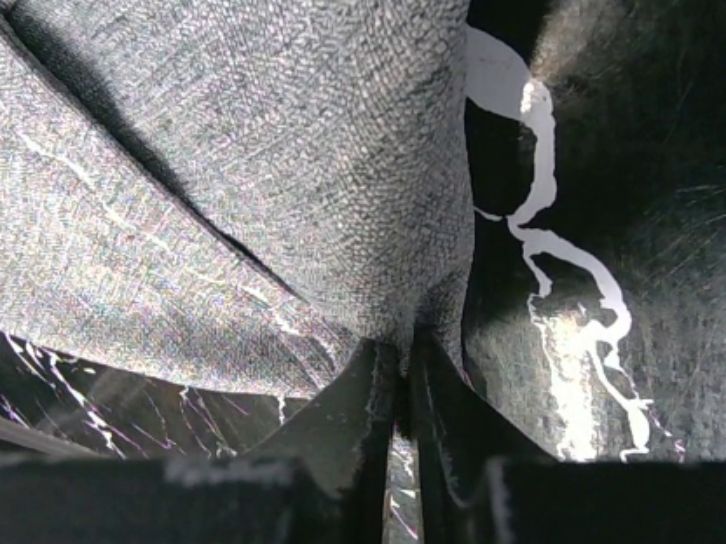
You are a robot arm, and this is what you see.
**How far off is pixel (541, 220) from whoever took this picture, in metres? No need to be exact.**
0.12 metres

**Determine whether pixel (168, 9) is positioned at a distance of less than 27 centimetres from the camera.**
Yes

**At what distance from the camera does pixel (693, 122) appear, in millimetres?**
93 millimetres

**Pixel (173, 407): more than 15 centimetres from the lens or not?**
Yes

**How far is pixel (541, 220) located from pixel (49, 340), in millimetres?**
153 millimetres

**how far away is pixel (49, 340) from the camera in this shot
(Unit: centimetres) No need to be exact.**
20 centimetres

